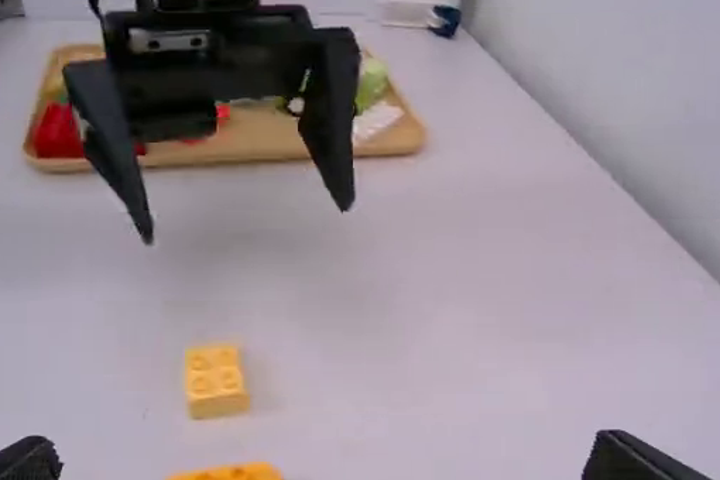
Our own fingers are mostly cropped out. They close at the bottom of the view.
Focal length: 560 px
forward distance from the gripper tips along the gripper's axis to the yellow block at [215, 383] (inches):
7.0
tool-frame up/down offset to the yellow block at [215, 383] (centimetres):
down by 12.2
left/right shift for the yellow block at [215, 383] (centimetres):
left by 6.1
